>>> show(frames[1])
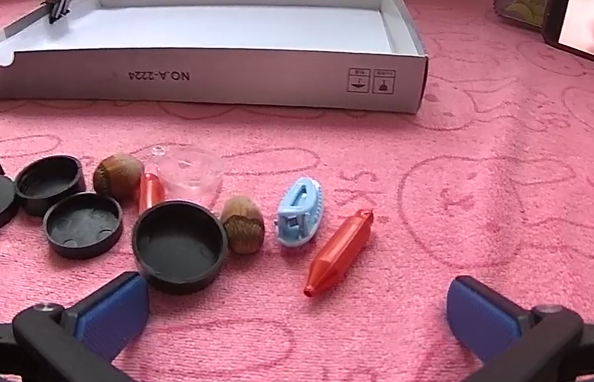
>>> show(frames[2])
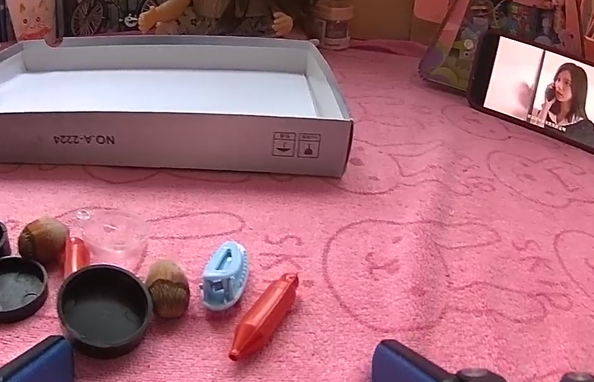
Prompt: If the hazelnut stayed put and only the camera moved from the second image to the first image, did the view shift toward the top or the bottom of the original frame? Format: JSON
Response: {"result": "the bottom"}

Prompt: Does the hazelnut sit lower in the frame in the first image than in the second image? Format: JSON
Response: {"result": "no"}

